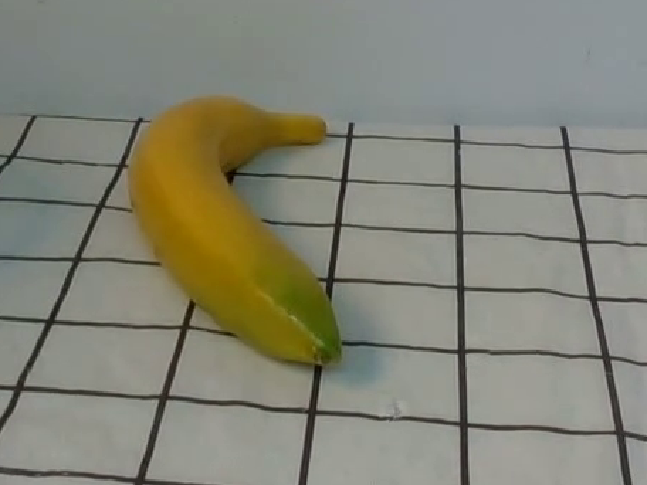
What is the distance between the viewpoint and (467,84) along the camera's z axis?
0.576m

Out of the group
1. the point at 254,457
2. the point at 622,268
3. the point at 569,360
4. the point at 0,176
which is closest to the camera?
the point at 254,457

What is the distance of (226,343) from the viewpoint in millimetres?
440

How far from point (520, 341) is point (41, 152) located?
239 millimetres

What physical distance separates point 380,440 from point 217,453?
0.166 ft

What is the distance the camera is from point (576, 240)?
50.4cm

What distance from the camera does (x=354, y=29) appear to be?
1.843 feet

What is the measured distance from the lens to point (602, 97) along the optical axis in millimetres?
579

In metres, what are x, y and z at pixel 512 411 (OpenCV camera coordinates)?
(0.060, 0.054, 0.411)

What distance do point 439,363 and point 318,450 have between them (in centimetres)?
6.1

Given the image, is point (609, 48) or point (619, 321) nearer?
point (619, 321)

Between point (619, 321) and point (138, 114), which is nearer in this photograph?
point (619, 321)

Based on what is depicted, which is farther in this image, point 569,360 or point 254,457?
point 569,360

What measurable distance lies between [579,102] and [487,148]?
0.046 m

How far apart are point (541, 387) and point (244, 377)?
0.318 feet

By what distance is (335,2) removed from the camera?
1.820 feet

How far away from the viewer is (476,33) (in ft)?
1.844

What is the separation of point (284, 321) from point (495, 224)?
5.29 inches

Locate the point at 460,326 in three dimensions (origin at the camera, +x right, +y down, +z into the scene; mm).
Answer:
(48, 30, 451)

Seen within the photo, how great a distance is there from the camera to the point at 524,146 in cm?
57.5

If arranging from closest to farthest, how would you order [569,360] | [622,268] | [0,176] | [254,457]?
[254,457]
[569,360]
[622,268]
[0,176]

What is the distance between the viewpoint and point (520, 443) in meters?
0.397

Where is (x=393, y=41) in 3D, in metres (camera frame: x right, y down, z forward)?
(0.030, -0.088, 0.565)
